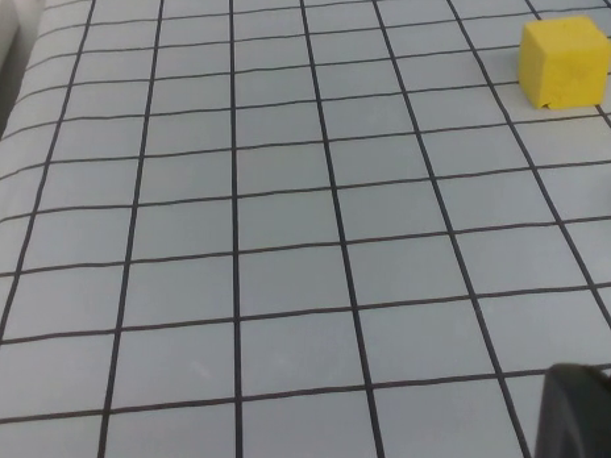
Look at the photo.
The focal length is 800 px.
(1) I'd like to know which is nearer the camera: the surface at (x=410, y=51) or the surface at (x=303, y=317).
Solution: the surface at (x=303, y=317)
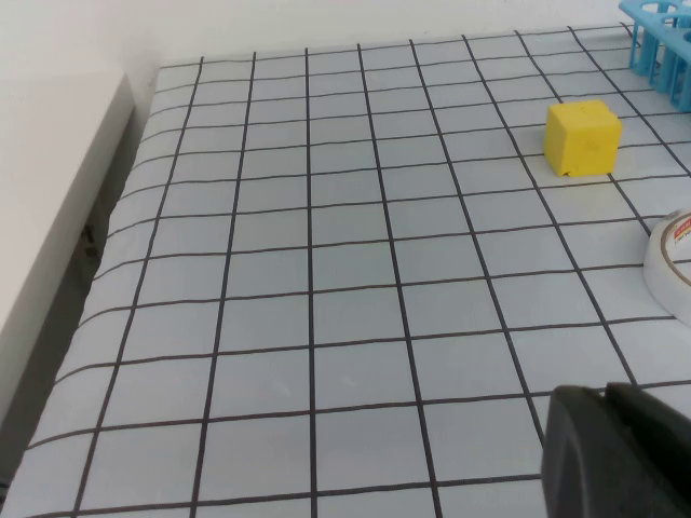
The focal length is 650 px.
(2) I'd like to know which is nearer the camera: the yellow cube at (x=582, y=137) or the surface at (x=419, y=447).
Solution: the surface at (x=419, y=447)
